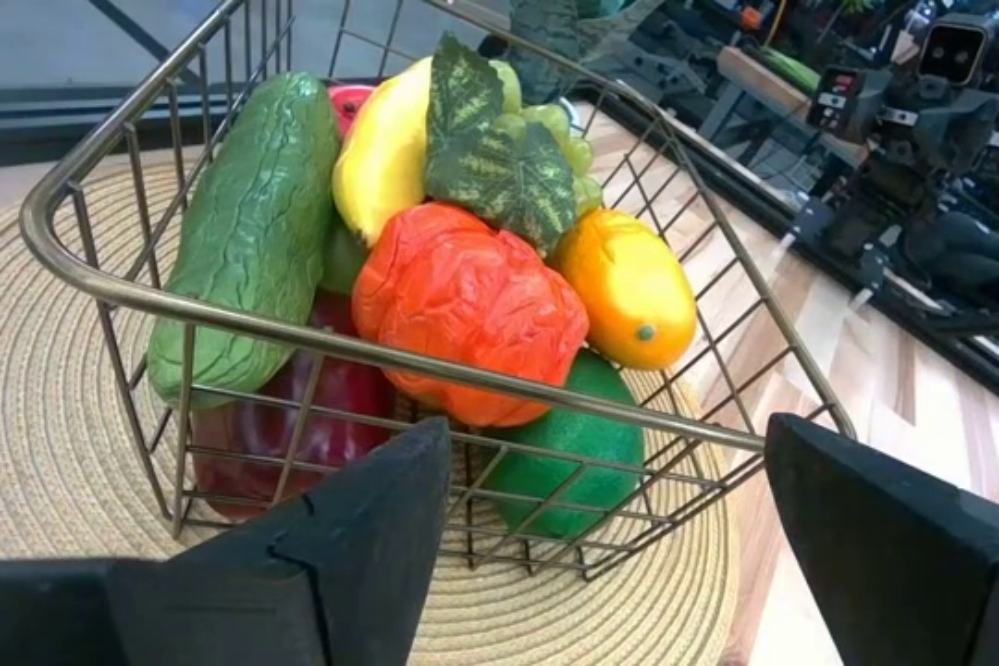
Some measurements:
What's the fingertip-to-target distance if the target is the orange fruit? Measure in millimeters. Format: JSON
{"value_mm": 137}
